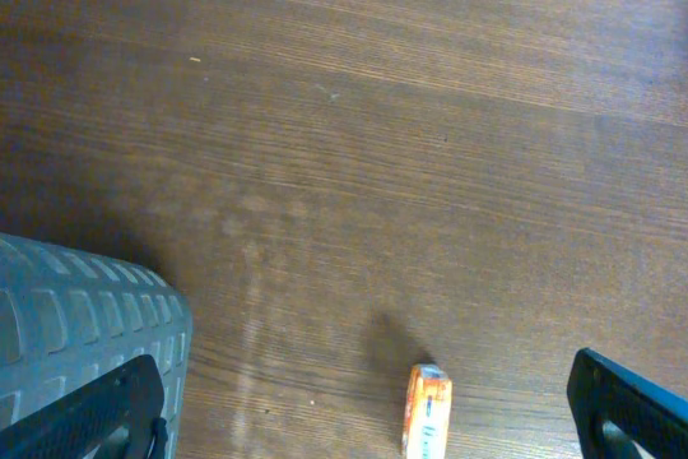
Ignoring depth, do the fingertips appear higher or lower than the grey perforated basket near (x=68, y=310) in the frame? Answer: lower
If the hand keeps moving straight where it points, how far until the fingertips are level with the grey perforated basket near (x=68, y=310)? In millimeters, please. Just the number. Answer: 62
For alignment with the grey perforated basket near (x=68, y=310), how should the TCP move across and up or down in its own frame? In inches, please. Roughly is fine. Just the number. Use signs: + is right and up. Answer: -5, -1
